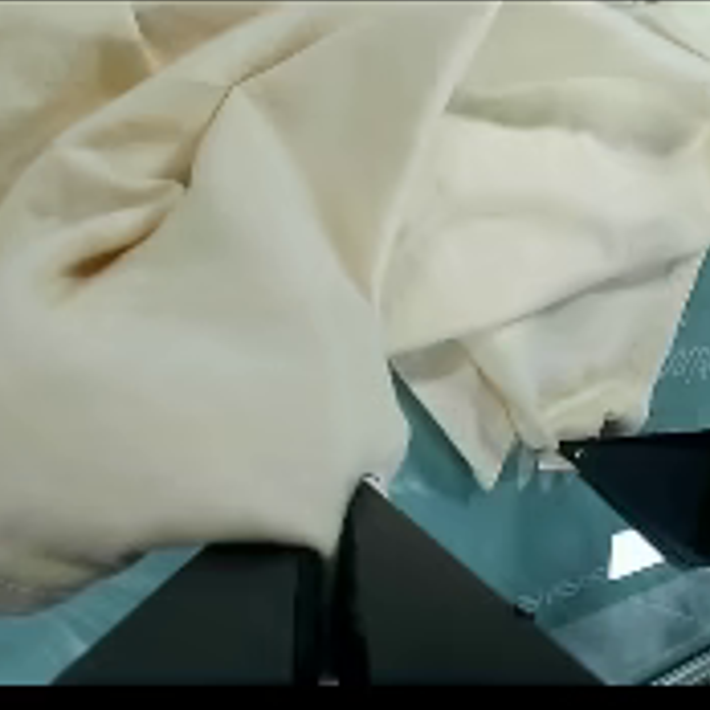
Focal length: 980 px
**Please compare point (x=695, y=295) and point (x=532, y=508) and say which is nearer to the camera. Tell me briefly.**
Of point (x=695, y=295) and point (x=532, y=508), the lower depth value goes to point (x=532, y=508).

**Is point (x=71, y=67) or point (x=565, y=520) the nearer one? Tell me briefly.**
Of point (x=71, y=67) and point (x=565, y=520), the camera is closer to point (x=71, y=67).

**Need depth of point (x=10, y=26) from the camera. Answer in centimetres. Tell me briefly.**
Measured from the camera, point (x=10, y=26) is 24.6 centimeters away.

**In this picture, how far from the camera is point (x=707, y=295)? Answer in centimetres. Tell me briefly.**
The z-distance from the camera to point (x=707, y=295) is 54.9 centimeters.

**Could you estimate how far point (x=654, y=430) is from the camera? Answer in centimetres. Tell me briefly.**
From where the picture was taken, point (x=654, y=430) is about 52.5 centimeters away.

